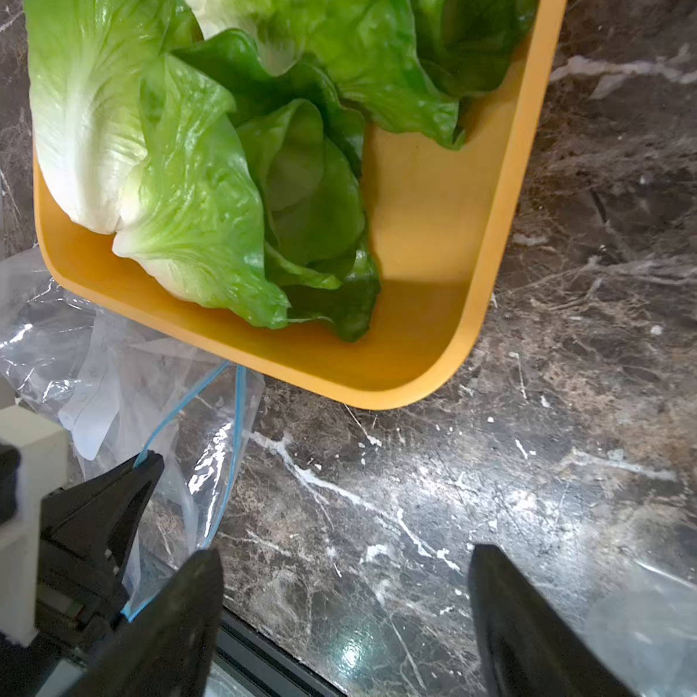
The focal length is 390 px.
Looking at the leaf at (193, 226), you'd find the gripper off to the right in this shot.
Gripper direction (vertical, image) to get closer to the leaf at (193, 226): up.
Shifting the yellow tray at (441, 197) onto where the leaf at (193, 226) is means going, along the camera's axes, 12.2 cm to the left, 2.6 cm down and 3.9 cm back.
